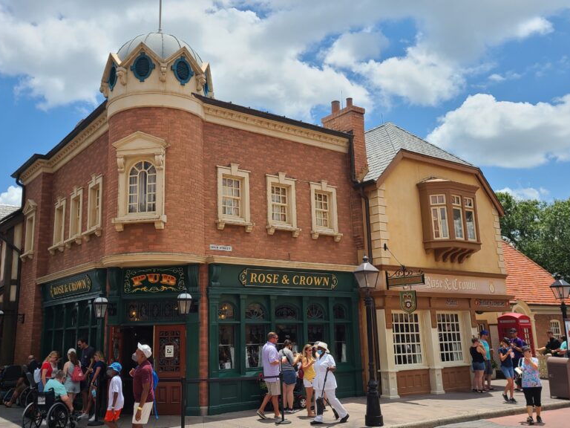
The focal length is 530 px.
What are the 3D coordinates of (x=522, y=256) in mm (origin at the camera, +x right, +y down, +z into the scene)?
(12218, 2204, 28389)

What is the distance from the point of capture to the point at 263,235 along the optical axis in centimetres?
1591

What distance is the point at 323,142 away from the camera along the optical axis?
18246 millimetres

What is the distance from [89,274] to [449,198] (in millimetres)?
12322

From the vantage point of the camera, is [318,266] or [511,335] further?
[511,335]

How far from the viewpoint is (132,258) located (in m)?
13.7

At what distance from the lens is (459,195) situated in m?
19.5

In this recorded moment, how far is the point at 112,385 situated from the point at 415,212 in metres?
12.4

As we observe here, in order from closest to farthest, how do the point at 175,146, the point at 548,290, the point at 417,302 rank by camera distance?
the point at 175,146 < the point at 417,302 < the point at 548,290

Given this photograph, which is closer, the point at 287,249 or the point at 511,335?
the point at 287,249

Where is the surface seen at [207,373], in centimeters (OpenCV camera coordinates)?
(-203, 415, 1387)

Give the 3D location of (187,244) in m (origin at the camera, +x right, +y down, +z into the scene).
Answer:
(-2.60, 0.80, 14.10)

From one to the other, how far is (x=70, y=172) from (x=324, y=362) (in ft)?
38.1

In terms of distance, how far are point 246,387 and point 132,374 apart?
16.1ft

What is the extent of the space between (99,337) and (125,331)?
0.72 meters

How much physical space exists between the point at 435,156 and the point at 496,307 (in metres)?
6.17

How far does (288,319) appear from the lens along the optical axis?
1600 cm

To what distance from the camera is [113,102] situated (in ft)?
49.8

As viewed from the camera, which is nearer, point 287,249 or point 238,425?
point 238,425

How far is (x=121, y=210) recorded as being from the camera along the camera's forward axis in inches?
557

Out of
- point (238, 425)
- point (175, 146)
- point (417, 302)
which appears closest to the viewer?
point (238, 425)

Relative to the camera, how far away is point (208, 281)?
14.5 meters

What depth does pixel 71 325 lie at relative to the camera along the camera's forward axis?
1701 cm
